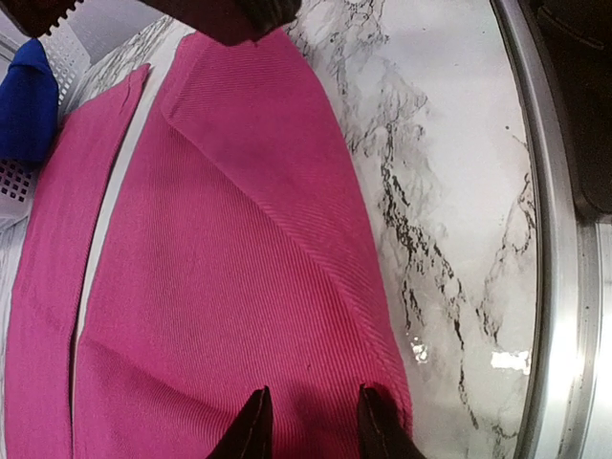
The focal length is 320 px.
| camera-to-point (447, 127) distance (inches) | 4 |
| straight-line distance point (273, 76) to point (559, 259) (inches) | 6 |
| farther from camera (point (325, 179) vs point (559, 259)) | point (325, 179) |
